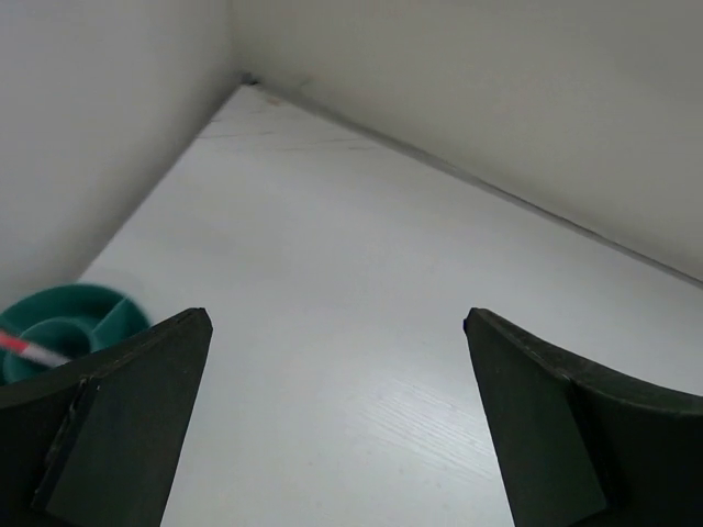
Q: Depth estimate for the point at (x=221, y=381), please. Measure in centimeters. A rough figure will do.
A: 46 centimeters
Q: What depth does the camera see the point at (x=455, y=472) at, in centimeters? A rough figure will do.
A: 46 centimeters
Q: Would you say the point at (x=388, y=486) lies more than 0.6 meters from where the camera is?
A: No
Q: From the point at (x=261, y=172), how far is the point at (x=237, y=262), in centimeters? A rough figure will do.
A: 14 centimeters
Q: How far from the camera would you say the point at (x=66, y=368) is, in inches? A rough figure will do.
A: 4 inches
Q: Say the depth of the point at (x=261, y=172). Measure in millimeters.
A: 596 millimeters
